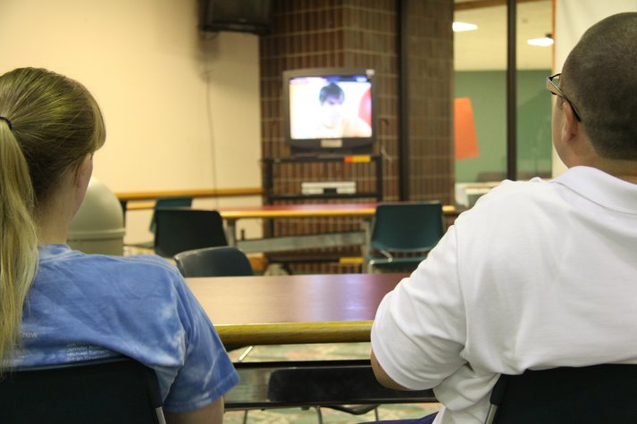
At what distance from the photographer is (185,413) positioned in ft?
3.50

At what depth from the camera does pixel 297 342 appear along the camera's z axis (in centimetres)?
135

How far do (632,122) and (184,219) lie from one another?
327 centimetres

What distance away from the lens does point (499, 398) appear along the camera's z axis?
0.89 m

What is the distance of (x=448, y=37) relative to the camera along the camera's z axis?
6.97 metres

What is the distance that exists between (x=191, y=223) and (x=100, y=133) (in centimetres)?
292

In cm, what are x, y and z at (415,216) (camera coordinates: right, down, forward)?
(58, 3, 441)

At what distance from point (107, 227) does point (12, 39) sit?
4.08 metres

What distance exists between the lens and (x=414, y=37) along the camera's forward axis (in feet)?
22.7

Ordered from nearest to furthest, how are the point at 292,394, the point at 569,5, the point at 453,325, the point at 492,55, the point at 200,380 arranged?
the point at 453,325 → the point at 200,380 → the point at 292,394 → the point at 569,5 → the point at 492,55

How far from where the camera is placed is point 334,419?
305 cm

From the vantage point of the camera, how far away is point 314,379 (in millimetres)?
1815

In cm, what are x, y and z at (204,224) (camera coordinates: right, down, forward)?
(-61, 7, 394)

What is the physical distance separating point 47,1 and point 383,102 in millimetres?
3032

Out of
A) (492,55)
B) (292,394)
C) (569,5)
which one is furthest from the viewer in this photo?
(492,55)

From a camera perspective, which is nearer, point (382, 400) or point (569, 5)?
point (382, 400)

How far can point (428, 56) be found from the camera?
6957 mm

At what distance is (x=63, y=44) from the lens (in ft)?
19.5

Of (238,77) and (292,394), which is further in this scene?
(238,77)

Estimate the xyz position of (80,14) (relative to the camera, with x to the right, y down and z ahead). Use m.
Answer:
(-1.96, -1.63, 6.07)

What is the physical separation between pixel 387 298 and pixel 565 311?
0.24 meters

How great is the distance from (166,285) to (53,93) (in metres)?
0.31

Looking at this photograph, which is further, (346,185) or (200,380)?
(346,185)
